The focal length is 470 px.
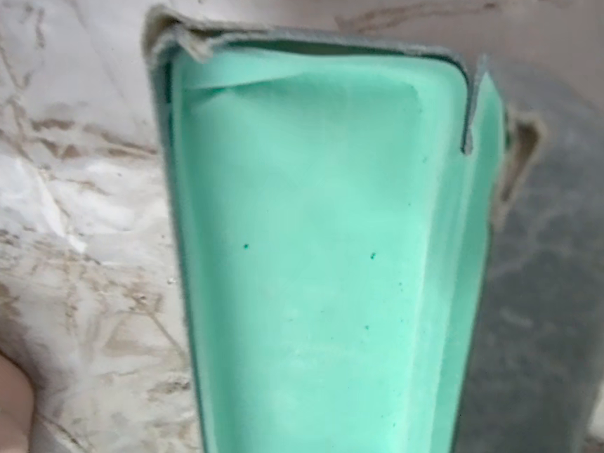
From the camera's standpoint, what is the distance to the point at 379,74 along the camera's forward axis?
0.099 m

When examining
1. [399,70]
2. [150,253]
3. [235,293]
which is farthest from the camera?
[150,253]

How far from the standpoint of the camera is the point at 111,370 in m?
0.218

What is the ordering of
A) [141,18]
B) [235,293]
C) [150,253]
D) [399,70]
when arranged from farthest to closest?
1. [150,253]
2. [141,18]
3. [235,293]
4. [399,70]

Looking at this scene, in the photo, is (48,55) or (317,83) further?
(48,55)

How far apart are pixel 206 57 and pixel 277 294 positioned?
0.054 metres

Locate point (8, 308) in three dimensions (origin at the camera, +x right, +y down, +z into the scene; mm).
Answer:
(-111, 31, 227)

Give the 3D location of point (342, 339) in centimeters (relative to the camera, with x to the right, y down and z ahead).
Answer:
(1.2, 2.8, 12.9)

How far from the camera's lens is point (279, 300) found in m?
0.124

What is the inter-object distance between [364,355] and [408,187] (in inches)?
1.86

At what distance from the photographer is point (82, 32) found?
155 millimetres

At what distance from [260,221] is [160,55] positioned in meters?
0.037

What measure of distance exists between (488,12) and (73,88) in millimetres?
125

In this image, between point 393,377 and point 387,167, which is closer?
point 387,167

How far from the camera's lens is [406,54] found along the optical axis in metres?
0.095

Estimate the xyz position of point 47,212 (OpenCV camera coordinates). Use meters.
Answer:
(-0.084, -0.005, 0.193)

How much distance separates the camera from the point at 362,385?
13.5 cm

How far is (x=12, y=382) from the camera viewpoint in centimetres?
23.3

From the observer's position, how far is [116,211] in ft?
0.589

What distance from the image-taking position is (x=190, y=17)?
0.454 feet

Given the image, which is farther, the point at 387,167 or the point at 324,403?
the point at 324,403

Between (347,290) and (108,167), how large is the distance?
0.093 meters
